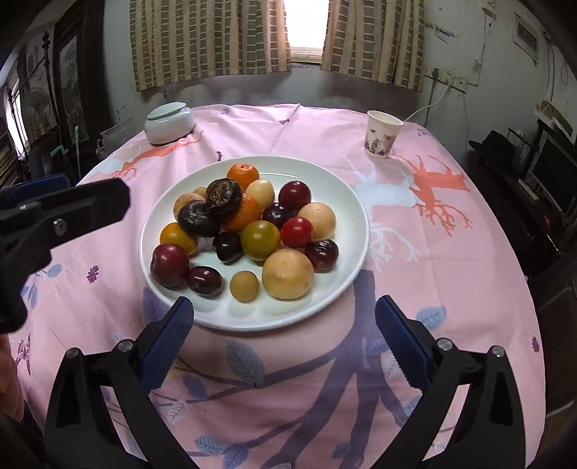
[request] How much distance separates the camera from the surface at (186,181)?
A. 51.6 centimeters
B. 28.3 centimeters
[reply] B
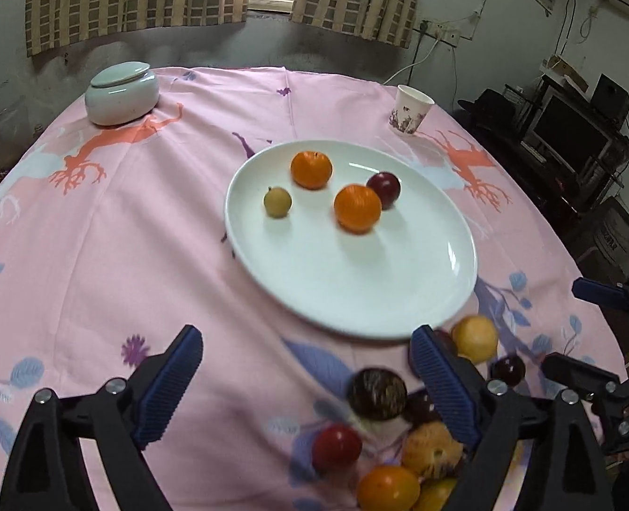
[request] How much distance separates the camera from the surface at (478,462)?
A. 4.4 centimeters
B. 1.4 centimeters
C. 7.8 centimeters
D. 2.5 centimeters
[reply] A
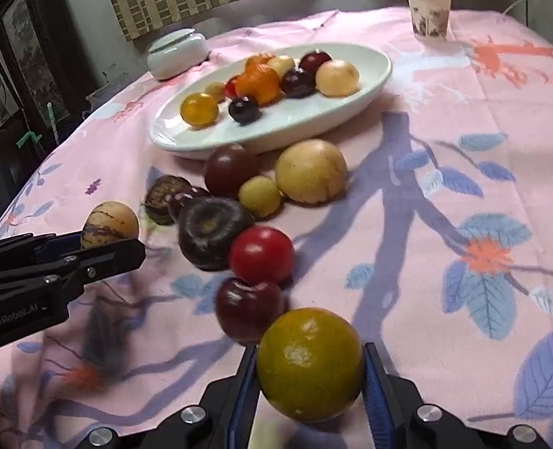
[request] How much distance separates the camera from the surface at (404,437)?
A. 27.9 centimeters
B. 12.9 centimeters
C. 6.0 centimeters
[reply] C
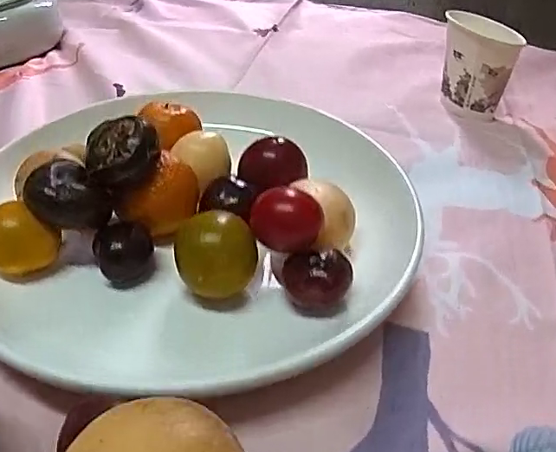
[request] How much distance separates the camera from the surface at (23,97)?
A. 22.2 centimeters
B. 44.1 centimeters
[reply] B
